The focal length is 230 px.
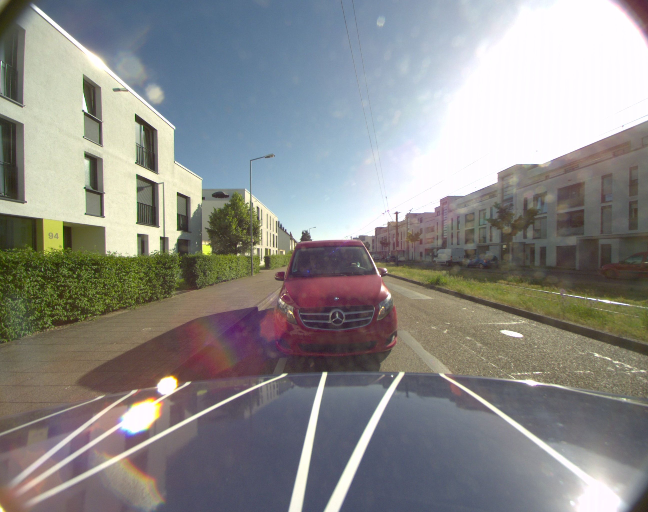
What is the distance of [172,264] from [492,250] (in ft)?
131

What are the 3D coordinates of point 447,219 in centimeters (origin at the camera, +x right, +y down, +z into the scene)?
(2439, -780, 4526)

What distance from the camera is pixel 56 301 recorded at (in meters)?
4.47

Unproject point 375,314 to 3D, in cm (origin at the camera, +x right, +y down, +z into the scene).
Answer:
(70, 77, 317)

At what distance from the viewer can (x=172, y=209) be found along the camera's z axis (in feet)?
43.9

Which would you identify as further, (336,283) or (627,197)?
(627,197)

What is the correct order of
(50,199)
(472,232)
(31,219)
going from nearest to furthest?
(31,219) < (50,199) < (472,232)

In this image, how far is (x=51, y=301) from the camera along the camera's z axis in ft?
14.3

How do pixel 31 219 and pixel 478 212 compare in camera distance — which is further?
pixel 478 212

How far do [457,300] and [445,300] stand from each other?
0.36 meters

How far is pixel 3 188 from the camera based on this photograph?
281 inches

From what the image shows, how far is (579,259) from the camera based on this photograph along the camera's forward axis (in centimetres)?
1970

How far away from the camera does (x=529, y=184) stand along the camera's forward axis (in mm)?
29351

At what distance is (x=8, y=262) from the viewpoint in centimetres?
404

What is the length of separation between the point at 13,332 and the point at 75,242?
739cm

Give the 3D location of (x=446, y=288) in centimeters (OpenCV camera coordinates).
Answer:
(502, 123, 938)

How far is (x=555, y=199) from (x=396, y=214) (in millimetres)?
16505

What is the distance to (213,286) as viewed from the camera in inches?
449

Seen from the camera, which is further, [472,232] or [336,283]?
[472,232]

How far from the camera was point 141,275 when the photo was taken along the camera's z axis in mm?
6568

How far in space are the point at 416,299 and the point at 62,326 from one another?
9.25 m

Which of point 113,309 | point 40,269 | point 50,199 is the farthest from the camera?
point 50,199

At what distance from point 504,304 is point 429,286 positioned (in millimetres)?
3907
